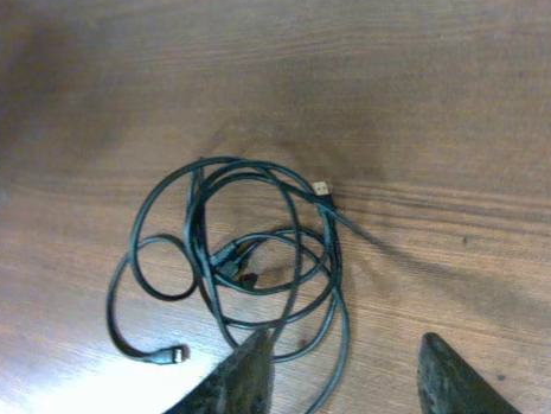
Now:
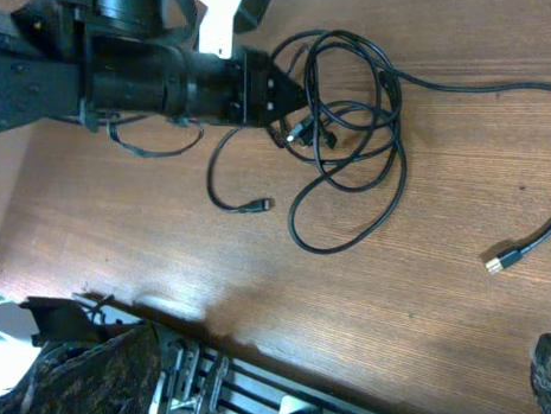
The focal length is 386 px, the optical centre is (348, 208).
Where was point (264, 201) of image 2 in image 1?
[176, 349]
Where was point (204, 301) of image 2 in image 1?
out of view
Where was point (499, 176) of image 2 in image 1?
[470, 356]
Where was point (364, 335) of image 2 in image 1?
out of view
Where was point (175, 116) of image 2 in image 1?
moved
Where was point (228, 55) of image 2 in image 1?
moved
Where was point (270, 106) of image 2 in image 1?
moved
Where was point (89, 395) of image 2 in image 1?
on the gripper
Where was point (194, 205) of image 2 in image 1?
[91, 341]
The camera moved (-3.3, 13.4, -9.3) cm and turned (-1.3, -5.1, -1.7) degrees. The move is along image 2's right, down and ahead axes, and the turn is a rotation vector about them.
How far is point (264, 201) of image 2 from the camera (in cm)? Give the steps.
Same point in image 1: (176, 349)
Lens distortion: small
With the camera's turn undone = (176, 349) rotated by (1.3, 5.1, 1.7) degrees = (213, 330)
Disparity in y = 330 - 201 = 129 px
Pixels from centre = 330 - 208 = 122 px
Depth = (focal length * move down - pixels from centre * move ahead) / disparity = (386 * 13.4 - 122 * (-9.3)) / 129 = (5172.4 - (-1134.6)) / 129 = 6307 / 129 = 48.9 cm
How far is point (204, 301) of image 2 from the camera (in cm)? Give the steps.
Same point in image 1: out of view, so can't triangulate
Estimated depth: about 49.6 cm
